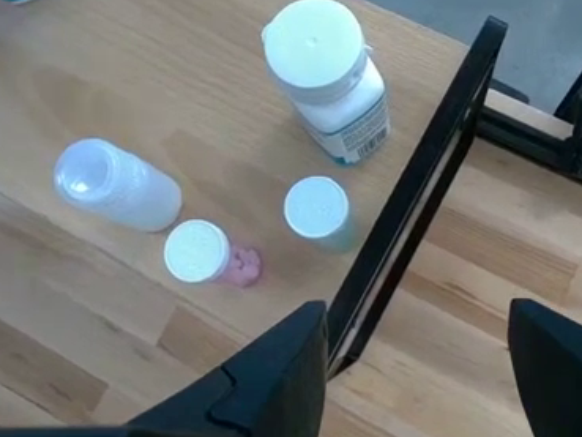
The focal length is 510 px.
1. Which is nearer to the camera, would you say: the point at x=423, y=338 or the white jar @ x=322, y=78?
The white jar @ x=322, y=78.
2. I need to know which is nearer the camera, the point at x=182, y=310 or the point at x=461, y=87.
The point at x=461, y=87.
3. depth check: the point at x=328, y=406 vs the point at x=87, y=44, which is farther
The point at x=328, y=406.
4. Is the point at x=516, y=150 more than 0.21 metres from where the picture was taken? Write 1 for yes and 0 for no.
1
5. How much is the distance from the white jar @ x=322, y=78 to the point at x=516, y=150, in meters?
0.260 metres.
